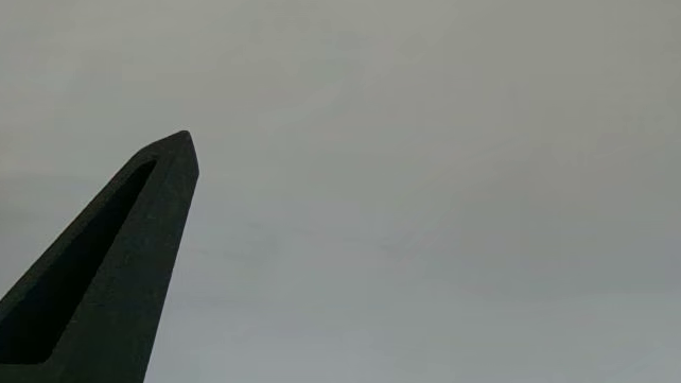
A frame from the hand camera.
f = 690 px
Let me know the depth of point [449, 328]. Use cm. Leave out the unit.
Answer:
37
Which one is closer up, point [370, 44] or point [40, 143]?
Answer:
point [40, 143]
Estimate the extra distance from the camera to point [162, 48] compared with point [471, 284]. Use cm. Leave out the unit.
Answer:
19
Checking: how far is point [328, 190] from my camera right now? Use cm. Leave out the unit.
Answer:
45
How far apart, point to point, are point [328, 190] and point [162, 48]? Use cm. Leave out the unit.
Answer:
22
